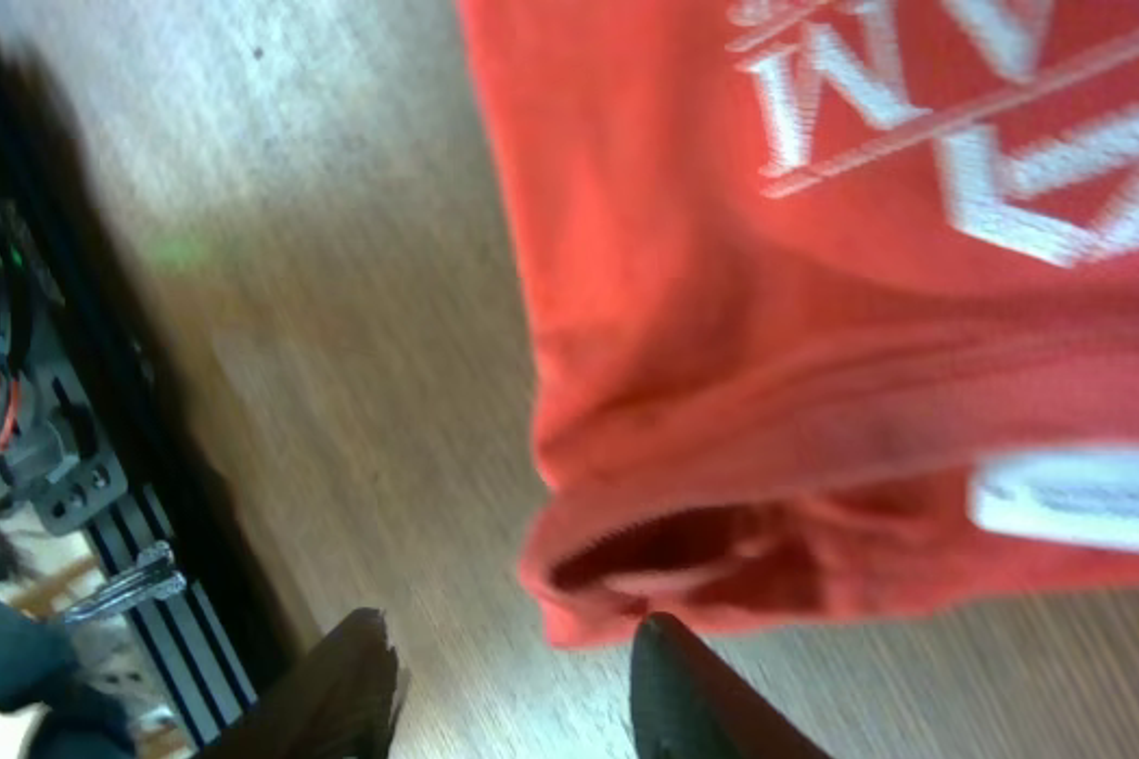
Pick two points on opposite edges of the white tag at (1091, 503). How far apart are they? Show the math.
Physical size ≈ 1.6 cm
Edge pixels: (1088, 546), (1096, 451)
Size in pixels = √((1096 − 1088)² + (546 − 451)²) = 95 px
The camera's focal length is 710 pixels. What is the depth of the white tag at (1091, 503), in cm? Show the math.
Distance from the camera = focal length × physical size ÷ size in pixels = 710 × 1.6 ÷ 95 = 12.0 cm
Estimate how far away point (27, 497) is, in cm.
28.2
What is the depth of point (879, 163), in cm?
13.4
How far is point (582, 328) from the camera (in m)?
0.17
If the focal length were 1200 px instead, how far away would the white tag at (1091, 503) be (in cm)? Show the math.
Distance from the camera = focal length × physical size ÷ size in pixels = 1200 × 1.6 ÷ 95 = 20.2 cm
